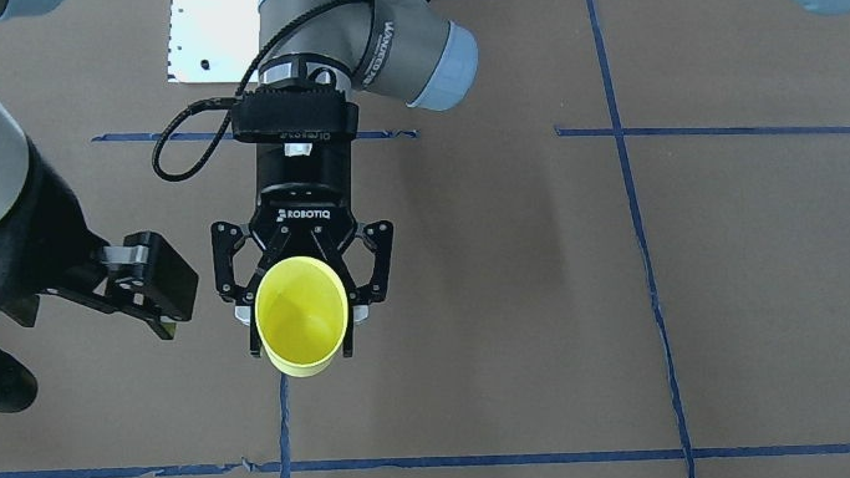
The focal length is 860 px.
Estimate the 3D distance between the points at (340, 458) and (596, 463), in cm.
25.4
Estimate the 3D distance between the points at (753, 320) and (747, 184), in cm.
18.5
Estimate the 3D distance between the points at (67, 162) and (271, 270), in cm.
44.1
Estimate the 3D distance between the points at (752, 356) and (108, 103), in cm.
77.2
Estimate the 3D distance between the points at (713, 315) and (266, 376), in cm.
48.3
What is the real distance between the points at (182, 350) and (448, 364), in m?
0.27
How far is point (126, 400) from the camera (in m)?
0.85
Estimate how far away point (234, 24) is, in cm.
104.4
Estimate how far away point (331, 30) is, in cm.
66.9
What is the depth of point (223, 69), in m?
1.01
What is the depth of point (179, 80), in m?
1.02
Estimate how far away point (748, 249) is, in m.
0.96
